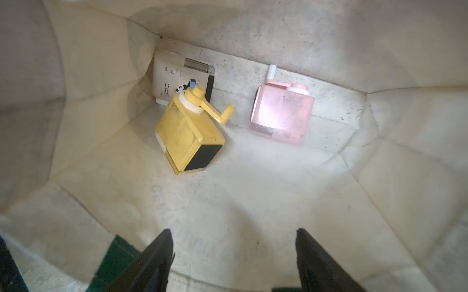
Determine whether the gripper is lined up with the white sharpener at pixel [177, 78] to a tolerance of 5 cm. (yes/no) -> No
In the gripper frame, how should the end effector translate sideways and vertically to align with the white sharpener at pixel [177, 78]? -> Left: 7.9 cm / up: 6.4 cm
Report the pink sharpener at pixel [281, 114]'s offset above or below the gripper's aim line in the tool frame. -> Up: 2.4 cm
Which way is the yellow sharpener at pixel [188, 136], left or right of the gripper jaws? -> Left
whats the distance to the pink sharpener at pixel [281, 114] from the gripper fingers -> 17.0 cm
